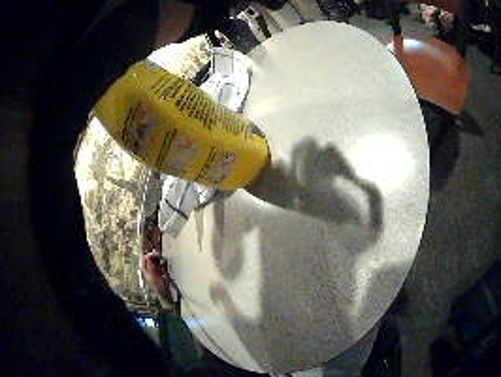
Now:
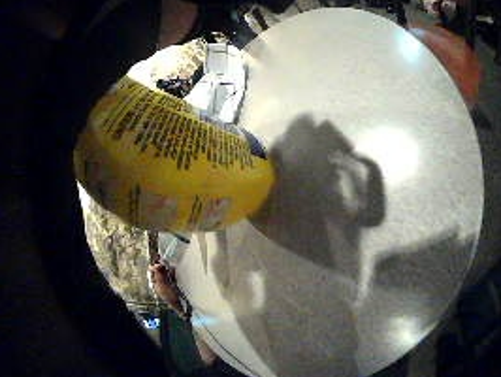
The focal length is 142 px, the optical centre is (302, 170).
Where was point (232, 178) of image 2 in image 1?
[239, 142]
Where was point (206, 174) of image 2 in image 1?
[221, 135]
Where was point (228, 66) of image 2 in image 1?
[233, 69]
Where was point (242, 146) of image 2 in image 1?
[245, 125]
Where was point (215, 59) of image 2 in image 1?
[221, 62]
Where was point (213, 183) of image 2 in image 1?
[225, 142]
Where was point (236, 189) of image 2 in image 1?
[240, 151]
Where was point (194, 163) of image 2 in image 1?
[214, 125]
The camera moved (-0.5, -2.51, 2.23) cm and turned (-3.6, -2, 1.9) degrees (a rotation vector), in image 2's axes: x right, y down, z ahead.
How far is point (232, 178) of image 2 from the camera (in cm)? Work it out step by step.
Match in image 1: (239, 142)
Lens distortion: small
Corrected for the turn = (239, 142) rotated by (3.6, 2, -1.9) degrees = (243, 135)
Shift in y = 135 − 178 = -43 px
Pixels from centre = 135 − 170 = -35 px
Depth = (focal length × move down − pixels from centre × move ahead) ÷ shift = (142 × (-2.51) − (-35) × 2.23) ÷ (-43) = (-356.42 − (-78.05)) ÷ (-43) = -278.37 ÷ (-43) = 6.5 cm
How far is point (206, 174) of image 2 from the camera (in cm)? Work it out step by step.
Match in image 1: (221, 135)
Lens distortion: too large to triangulate
Estimated depth ≈ 5.1 cm
